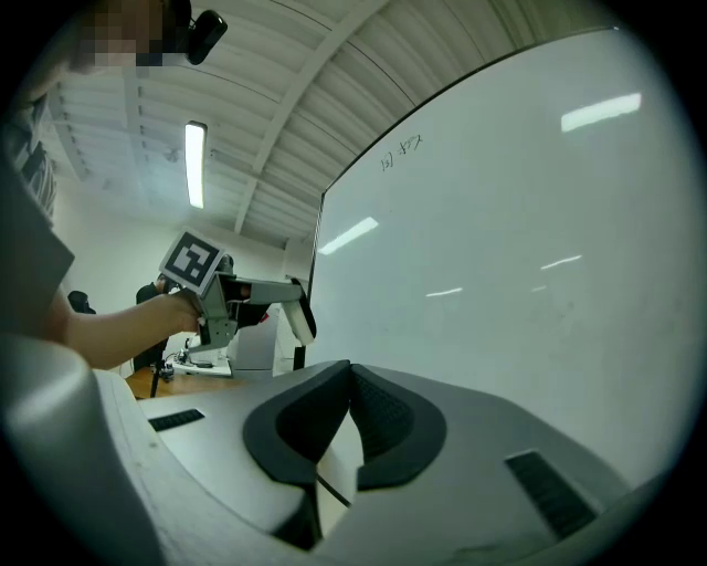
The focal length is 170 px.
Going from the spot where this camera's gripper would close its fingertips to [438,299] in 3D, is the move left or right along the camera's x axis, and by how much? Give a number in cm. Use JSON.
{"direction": "right", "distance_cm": 11.7}

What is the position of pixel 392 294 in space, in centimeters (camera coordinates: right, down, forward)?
(6.4, 2.1, 25.1)

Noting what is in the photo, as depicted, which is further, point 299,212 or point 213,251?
point 299,212

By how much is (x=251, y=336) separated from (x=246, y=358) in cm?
26.4

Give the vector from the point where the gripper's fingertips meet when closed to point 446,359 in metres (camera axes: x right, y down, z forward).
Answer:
(0.119, 0.039, 0.062)

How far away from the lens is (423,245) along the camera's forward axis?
0.229 m

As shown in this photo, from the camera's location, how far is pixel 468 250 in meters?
0.177

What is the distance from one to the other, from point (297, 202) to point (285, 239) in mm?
946

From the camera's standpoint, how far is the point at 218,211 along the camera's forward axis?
2.087 metres

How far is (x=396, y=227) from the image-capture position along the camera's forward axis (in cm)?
27.8

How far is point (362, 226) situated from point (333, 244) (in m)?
0.112

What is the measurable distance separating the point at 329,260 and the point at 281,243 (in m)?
2.786

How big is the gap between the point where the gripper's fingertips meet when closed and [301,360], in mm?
365

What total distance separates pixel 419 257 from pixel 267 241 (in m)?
2.977

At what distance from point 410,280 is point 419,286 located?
0.059 ft

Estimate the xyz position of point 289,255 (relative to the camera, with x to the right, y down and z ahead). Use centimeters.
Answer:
(-103.4, -42.5, 273.6)

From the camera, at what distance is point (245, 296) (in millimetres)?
195

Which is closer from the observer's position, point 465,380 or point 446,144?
point 465,380

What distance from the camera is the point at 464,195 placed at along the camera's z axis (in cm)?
19.1

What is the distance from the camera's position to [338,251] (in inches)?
15.90

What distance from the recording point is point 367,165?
1.329ft

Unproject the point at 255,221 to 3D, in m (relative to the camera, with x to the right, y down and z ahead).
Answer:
(-1.527, -0.953, 2.400)

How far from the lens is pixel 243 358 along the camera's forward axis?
1.621 metres

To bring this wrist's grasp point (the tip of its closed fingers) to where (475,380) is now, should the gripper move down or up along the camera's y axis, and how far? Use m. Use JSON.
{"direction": "down", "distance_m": 0.053}

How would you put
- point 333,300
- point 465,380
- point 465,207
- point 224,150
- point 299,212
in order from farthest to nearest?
point 299,212 → point 224,150 → point 333,300 → point 465,207 → point 465,380

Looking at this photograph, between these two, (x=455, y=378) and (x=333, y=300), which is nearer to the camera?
(x=455, y=378)

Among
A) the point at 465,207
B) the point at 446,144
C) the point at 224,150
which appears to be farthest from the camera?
the point at 224,150
